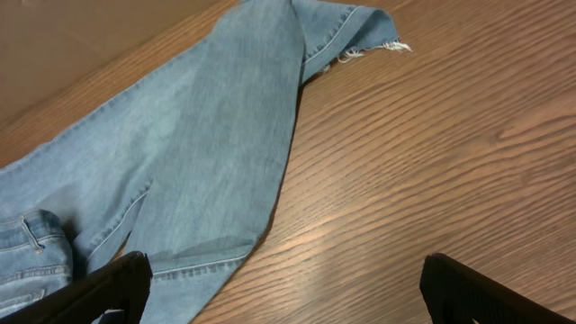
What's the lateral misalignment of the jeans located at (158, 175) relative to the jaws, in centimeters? left by 17.6 cm
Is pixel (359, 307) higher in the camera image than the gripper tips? no
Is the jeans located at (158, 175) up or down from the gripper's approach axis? down
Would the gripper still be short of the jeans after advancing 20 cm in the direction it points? yes
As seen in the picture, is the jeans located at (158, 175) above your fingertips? yes
